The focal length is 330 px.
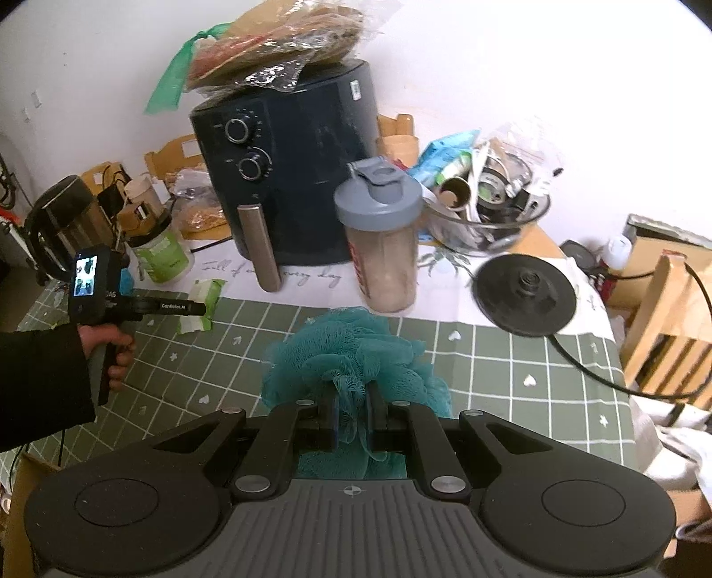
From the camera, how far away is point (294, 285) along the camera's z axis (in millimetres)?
504

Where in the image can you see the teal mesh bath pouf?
[356, 355]

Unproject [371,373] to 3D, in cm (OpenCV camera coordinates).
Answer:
(0.8, 2.6, 13.2)

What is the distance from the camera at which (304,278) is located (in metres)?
0.511

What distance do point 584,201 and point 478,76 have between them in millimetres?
370

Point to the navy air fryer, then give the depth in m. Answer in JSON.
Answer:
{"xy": [289, 187], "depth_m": 0.404}

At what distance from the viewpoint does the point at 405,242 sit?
34.1 cm

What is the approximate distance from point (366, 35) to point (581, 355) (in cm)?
51.0

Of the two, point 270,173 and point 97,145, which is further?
point 97,145

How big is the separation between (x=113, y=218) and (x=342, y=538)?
842 millimetres

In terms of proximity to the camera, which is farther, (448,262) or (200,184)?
(200,184)

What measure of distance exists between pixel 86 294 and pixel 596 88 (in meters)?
0.896

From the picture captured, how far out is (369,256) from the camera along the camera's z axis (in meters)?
0.355

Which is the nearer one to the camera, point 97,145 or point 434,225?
point 434,225

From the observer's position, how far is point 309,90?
317mm

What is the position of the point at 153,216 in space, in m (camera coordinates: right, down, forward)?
(-0.343, -0.160, 0.489)

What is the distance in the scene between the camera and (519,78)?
47.3 cm

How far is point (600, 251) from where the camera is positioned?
2.096 ft

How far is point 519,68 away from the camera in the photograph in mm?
458
